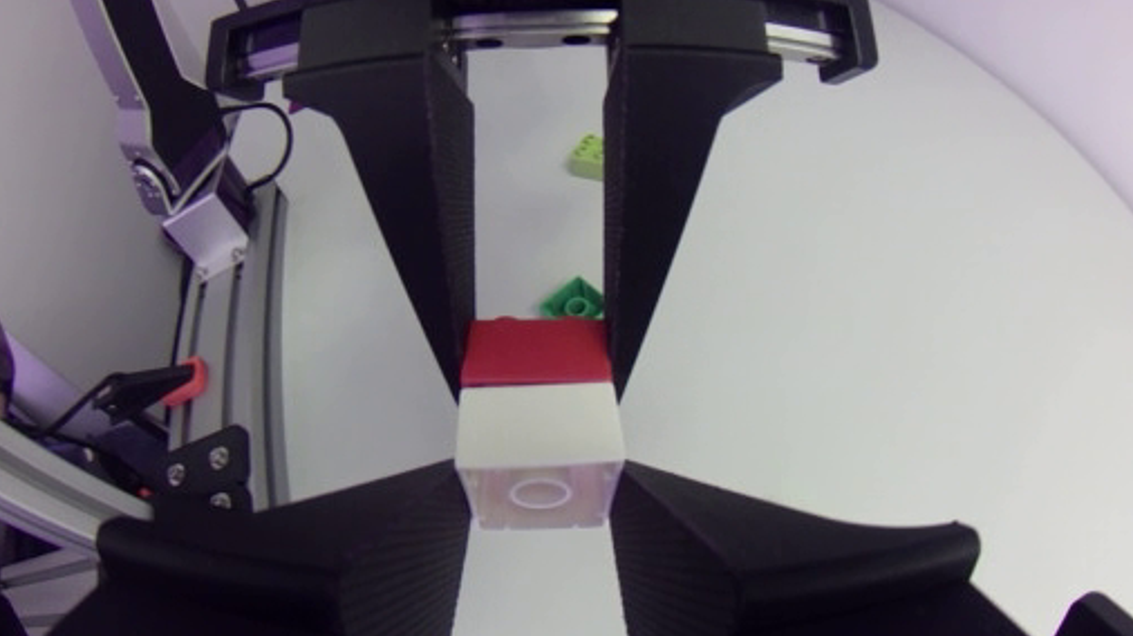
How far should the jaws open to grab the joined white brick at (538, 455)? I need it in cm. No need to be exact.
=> About 3 centimeters.
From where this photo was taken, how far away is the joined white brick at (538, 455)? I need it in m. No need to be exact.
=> About 0.10 meters.
